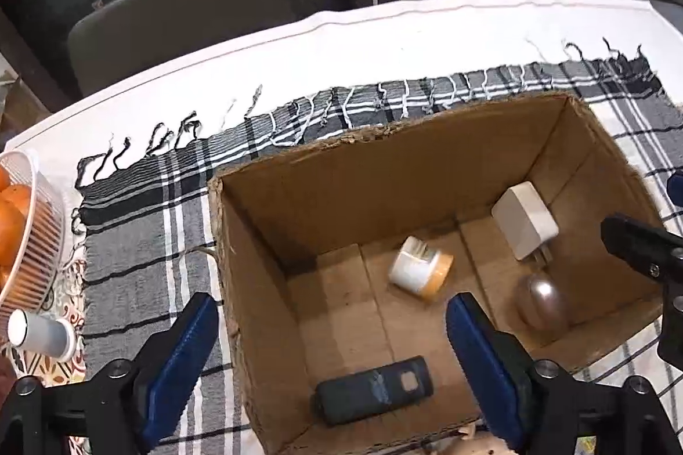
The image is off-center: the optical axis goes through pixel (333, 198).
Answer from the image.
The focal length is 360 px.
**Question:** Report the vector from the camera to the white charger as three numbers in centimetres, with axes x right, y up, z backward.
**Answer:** (15.4, -1.2, -25.5)

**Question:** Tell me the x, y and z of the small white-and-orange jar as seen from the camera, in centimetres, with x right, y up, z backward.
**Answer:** (6.6, -4.8, -25.8)

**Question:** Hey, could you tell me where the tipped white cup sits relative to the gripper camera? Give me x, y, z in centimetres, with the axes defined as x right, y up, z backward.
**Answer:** (-29.1, -12.8, -25.1)

